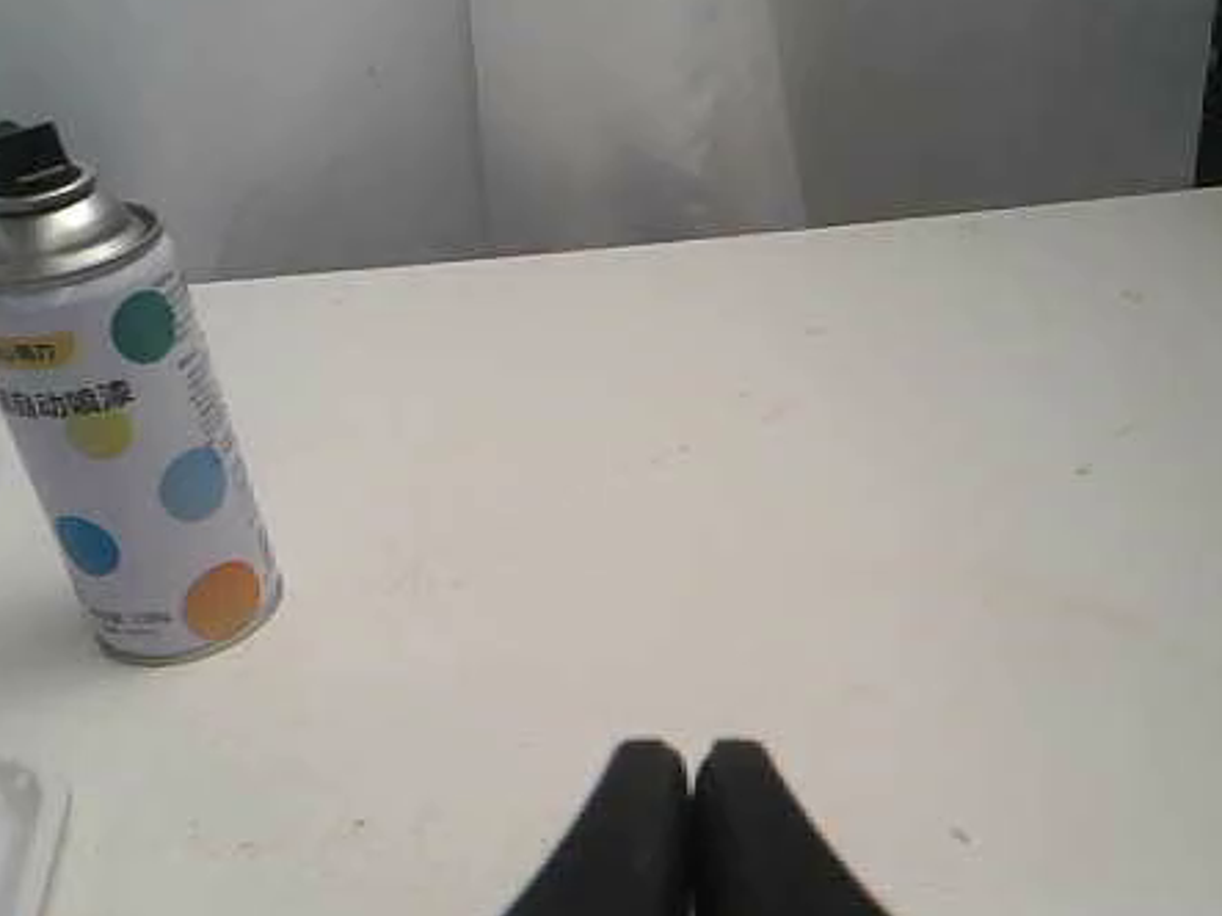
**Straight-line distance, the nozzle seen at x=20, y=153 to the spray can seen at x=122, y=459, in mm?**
approximately 88 millimeters

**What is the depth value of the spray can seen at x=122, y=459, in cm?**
approximately 40.0 centimeters

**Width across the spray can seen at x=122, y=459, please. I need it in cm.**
approximately 6.0 centimeters

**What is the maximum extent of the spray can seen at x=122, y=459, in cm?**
approximately 17.1 centimeters

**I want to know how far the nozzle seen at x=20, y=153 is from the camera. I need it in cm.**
approximately 37.1 centimeters

